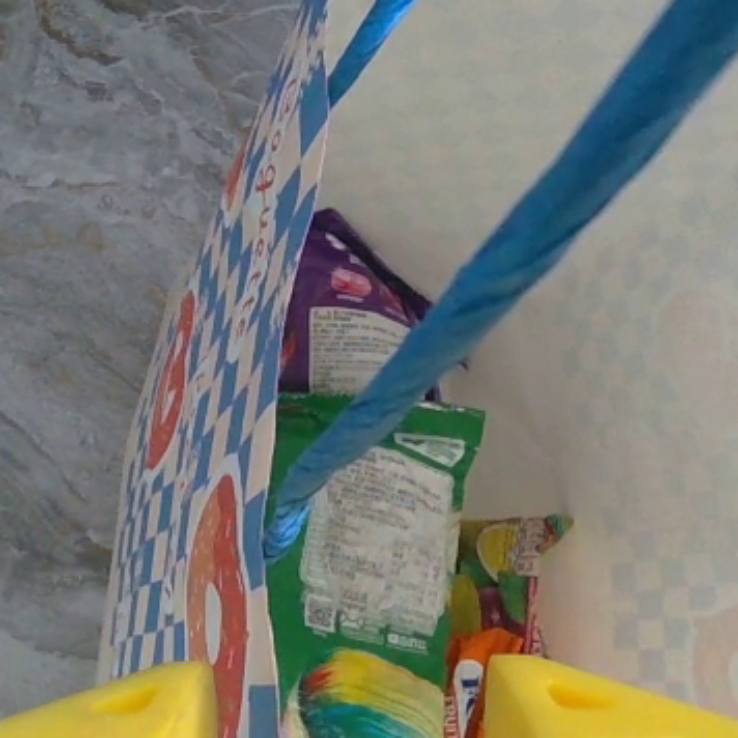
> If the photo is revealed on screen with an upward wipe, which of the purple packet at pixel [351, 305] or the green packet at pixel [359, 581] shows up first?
The green packet.
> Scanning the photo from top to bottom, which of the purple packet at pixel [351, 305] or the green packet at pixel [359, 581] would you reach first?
The purple packet.
